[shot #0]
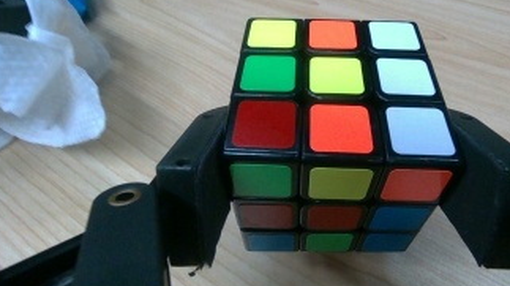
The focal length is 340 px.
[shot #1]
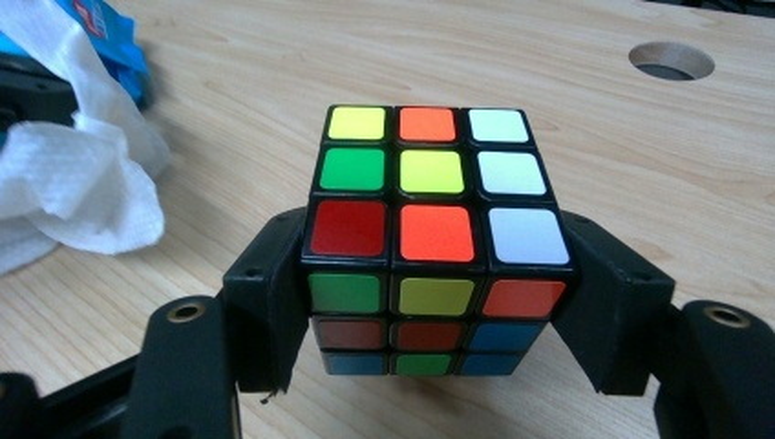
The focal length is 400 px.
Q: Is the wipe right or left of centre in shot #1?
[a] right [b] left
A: [b] left
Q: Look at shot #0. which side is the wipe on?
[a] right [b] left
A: [b] left
